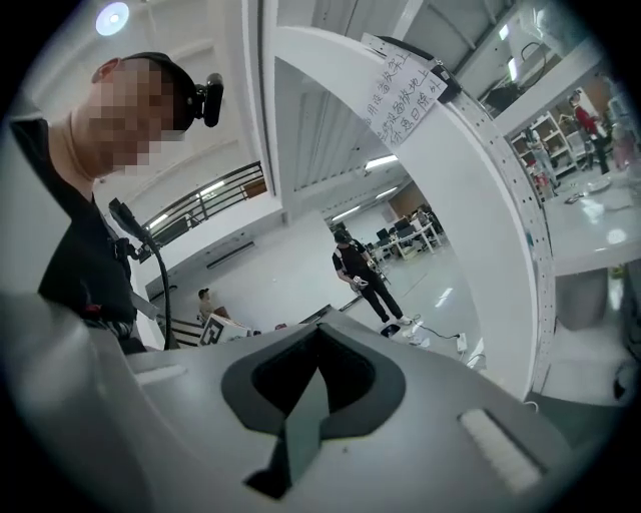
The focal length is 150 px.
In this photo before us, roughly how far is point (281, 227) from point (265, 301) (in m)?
1.866

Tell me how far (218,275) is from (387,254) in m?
5.029

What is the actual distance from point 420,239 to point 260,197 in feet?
14.650

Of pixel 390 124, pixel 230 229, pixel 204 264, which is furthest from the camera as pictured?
pixel 204 264

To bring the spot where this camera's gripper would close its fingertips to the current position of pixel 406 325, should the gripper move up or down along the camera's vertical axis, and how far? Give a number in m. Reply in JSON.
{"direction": "down", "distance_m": 1.003}

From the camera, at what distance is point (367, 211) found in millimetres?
5040

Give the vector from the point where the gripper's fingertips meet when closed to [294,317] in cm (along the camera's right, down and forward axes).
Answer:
(-62.4, 156.3, 336.8)

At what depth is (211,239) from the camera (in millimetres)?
2406

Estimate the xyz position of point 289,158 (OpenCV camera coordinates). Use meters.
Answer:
(-0.409, -1.215, 1.801)

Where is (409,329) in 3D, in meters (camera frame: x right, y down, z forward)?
(1.188, 1.058, 1.737)

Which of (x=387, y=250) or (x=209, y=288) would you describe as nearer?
(x=209, y=288)

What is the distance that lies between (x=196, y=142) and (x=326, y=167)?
10.566 ft

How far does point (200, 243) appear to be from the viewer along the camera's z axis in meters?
2.345

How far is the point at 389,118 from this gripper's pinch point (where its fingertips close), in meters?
0.600

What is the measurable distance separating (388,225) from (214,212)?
5.037 m

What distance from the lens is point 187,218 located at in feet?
8.163

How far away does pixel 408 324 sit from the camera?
6.019ft

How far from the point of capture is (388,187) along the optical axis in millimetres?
4659

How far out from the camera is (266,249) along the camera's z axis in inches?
142.70

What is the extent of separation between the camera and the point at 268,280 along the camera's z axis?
3.503 m

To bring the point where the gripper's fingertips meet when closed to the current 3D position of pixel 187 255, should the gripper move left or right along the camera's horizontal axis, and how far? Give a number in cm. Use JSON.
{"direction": "left", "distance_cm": 243.9}

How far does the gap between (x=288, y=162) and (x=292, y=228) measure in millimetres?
2115

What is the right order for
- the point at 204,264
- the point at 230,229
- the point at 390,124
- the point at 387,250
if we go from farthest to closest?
the point at 387,250, the point at 204,264, the point at 230,229, the point at 390,124

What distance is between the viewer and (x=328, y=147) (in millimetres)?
2175

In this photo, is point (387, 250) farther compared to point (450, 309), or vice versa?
point (387, 250)

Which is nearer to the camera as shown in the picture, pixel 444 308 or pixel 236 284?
pixel 444 308

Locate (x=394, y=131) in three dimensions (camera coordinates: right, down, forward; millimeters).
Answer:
(241, -392, 394)
